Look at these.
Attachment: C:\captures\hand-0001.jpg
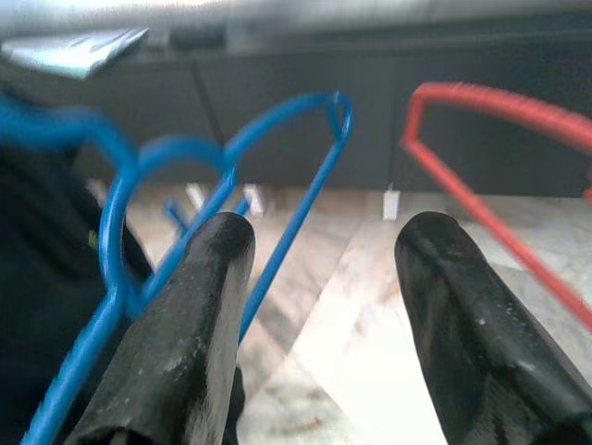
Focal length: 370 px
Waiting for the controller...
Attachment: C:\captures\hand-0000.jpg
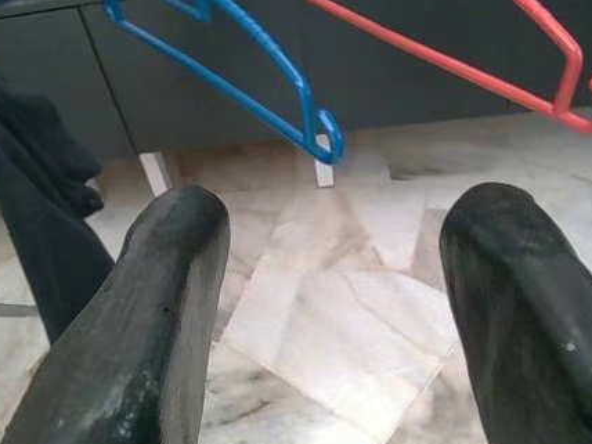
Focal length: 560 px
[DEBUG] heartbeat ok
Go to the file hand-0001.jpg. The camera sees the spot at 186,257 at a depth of 8.0 centimeters.
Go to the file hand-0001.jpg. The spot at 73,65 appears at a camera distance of 64.1 centimeters.
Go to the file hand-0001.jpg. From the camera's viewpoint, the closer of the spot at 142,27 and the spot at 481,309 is the spot at 481,309.
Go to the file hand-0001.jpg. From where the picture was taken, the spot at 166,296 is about 6.6 centimeters away.
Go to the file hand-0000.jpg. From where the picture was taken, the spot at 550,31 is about 26.7 centimeters away.
